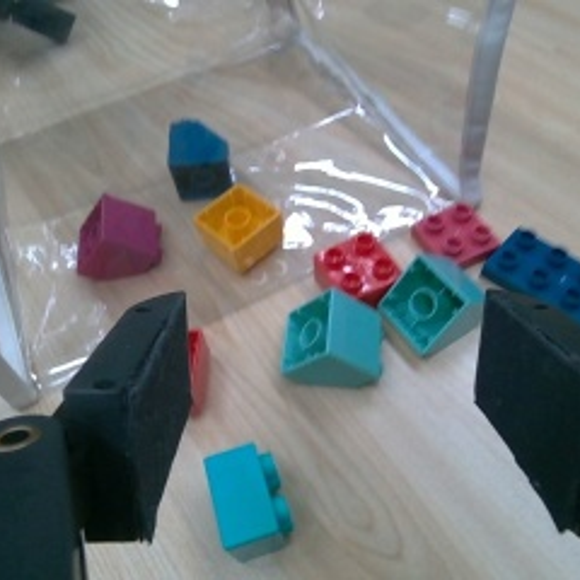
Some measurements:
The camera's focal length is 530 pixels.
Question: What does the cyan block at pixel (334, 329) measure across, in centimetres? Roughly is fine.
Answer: 4 cm

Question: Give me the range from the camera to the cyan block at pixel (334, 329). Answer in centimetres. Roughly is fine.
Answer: 21 cm

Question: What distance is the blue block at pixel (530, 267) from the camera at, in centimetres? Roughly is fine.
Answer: 24 cm

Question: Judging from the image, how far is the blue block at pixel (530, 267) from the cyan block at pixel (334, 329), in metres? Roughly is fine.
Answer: 0.10 m

